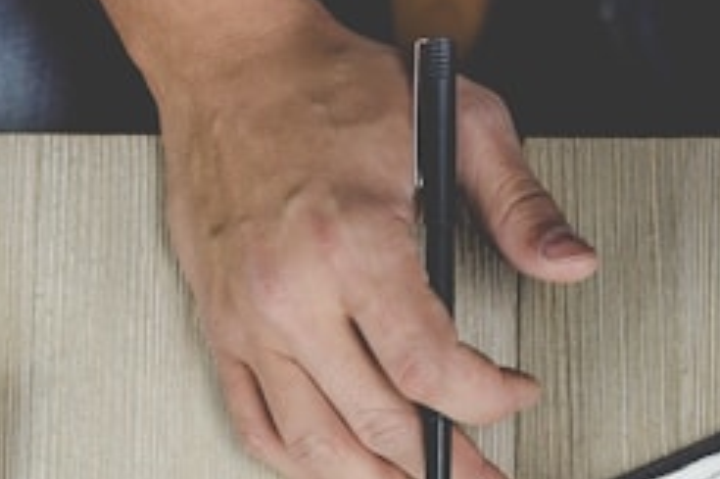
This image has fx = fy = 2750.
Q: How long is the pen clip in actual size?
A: 1.8 inches
